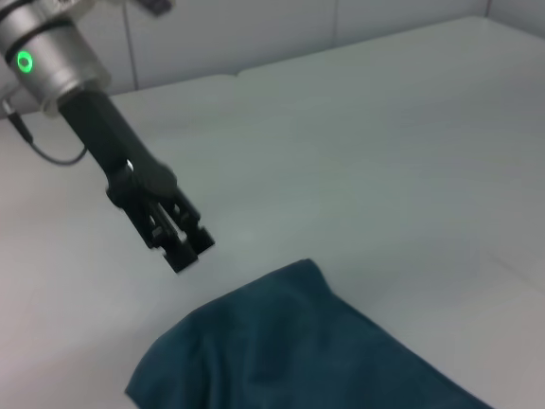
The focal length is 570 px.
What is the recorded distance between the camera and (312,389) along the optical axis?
44.3 centimetres

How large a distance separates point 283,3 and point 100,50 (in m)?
0.31

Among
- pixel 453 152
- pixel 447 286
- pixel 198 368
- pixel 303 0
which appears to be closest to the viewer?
pixel 198 368

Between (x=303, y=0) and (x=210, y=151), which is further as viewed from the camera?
(x=303, y=0)

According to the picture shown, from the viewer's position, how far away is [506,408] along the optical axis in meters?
0.43

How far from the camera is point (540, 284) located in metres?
0.54

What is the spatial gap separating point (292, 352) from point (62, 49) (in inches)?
11.21

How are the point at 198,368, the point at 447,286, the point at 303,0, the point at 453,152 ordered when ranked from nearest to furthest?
1. the point at 198,368
2. the point at 447,286
3. the point at 453,152
4. the point at 303,0

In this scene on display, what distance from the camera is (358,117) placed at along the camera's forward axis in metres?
0.83

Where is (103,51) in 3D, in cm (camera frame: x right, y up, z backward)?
(-24.5, 22.2, -84.5)

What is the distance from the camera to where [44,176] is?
70.0 centimetres

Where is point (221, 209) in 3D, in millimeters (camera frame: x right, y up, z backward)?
(-57, -6, -649)

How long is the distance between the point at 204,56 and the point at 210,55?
0.01 m

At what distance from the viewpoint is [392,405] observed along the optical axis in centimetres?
43.5

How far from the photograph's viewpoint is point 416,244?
1.930ft

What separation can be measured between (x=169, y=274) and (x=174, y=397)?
18.8cm

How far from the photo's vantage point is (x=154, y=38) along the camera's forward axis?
87.0 centimetres

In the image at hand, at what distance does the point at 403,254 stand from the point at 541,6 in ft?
2.48

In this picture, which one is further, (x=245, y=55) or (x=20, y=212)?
(x=245, y=55)

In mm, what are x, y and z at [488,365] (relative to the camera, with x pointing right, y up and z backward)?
(175, -130, -464)

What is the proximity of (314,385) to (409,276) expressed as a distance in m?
0.16

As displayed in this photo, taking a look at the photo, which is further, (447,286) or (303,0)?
(303,0)

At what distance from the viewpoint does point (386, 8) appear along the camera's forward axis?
1.07m
